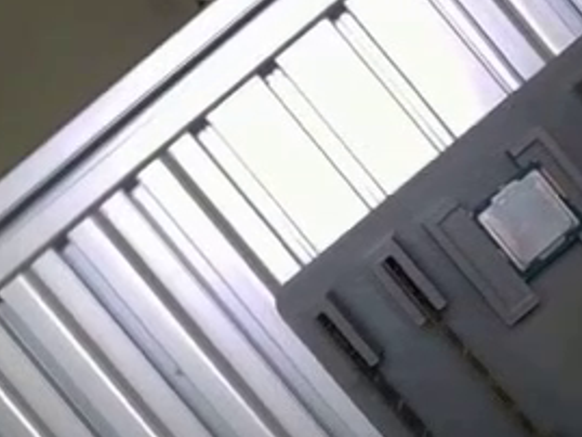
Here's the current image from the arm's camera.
Side to side, the width of the processor chip is about 3.3 cm.
